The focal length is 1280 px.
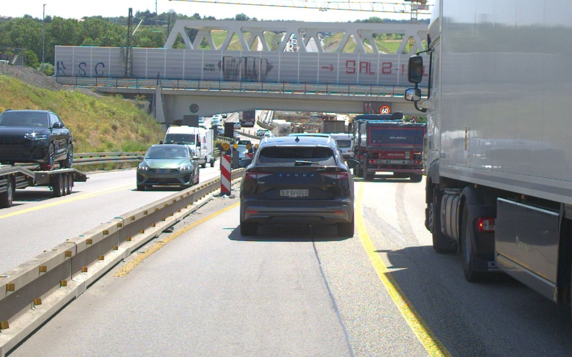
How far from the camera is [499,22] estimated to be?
1217 centimetres

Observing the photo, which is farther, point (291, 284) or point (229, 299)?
point (291, 284)

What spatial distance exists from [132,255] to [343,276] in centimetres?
286

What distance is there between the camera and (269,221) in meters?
19.1

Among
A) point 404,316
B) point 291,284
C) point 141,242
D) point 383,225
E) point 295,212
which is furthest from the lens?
point 383,225

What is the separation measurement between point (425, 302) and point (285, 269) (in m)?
3.26

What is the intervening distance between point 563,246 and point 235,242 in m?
10.7

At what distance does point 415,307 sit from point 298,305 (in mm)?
1088

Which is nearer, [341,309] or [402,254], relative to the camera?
[341,309]

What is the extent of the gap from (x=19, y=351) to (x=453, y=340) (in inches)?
130

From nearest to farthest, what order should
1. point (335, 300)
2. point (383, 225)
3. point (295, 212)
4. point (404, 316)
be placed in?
1. point (404, 316)
2. point (335, 300)
3. point (295, 212)
4. point (383, 225)

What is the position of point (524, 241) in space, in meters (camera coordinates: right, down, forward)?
(2.02, 0.53, 10.82)

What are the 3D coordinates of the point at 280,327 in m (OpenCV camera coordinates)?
(-0.04, 1.22, 10.55)

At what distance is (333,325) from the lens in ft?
34.9

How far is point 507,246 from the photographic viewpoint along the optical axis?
12777 mm

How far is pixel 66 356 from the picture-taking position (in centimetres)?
896

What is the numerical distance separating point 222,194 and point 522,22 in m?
23.8

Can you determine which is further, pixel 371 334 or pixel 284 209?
pixel 284 209

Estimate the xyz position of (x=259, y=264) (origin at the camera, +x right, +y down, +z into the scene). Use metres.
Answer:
(-0.32, 1.06, 15.77)

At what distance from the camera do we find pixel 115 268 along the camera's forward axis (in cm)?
1435

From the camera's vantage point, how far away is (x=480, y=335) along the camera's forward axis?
1019cm

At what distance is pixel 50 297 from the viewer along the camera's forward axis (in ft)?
35.1

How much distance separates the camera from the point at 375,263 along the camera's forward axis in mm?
16130
